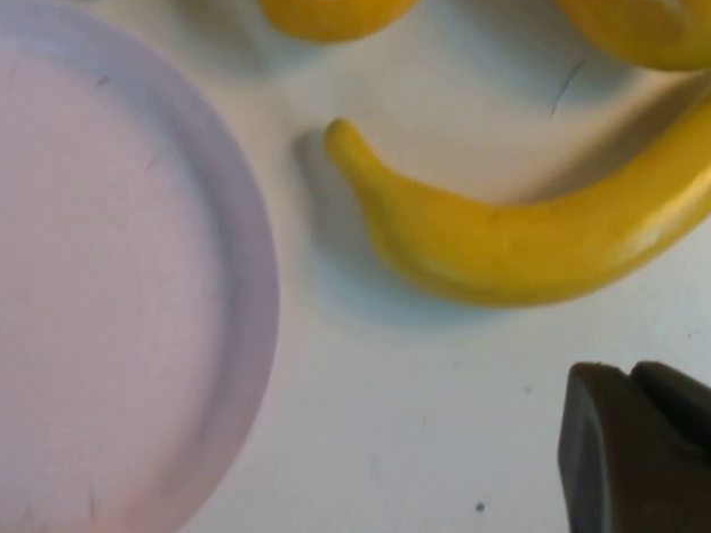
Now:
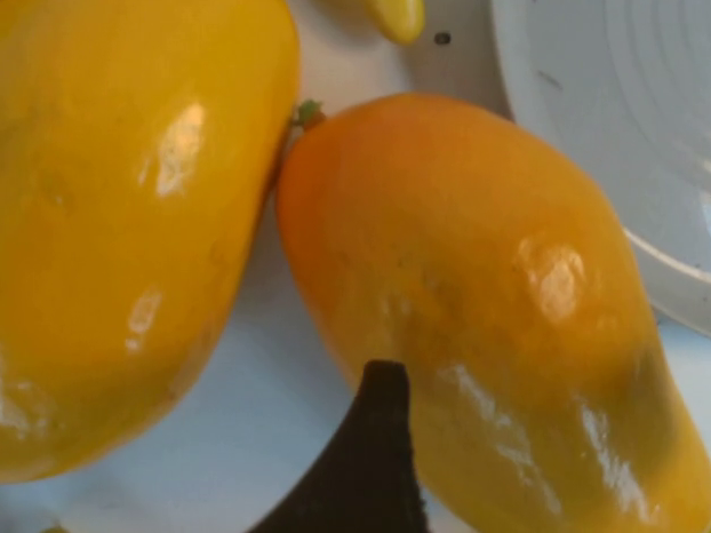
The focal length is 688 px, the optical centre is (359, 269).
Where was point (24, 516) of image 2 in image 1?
[310, 144]
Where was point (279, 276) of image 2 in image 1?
out of view
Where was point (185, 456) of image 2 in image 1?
[413, 90]
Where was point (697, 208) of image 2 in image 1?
out of view
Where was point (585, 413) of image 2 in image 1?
out of view
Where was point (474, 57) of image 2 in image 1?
out of view
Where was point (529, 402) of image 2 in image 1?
out of view
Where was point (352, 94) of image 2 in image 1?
out of view
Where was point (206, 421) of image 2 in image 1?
[424, 64]
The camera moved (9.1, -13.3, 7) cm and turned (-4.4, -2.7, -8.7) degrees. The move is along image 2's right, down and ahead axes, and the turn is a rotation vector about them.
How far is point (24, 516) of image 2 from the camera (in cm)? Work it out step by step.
In image 1: (310, 144)
Lens distortion: small
Corrected for the turn = (310, 144) rotated by (4.4, 2.7, 8.7) degrees = (366, 85)
Shift in y = 85 − 516 = -431 px
Pixels from centre = 85 − 269 = -184 px
Depth = (focal length × move down − pixels from centre × move ahead) ÷ shift = (688 × (-13.3) − (-184) × 7) ÷ (-431) = (-9150.4 − (-1288)) ÷ (-431) = -7862.4 ÷ (-431) = 18.2 cm
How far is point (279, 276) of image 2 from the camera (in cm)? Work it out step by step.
In image 1: out of view, so can't triangulate
Depth by eye ≈ 18.4 cm
